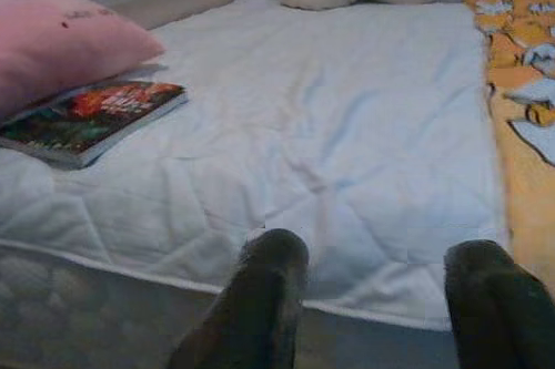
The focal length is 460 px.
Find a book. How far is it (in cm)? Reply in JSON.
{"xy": [66, 132], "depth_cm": 55.2}
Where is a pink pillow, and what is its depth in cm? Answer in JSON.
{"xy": [49, 41], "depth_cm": 61.3}
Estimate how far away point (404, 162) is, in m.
0.507
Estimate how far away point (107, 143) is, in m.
0.539
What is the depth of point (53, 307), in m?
0.535
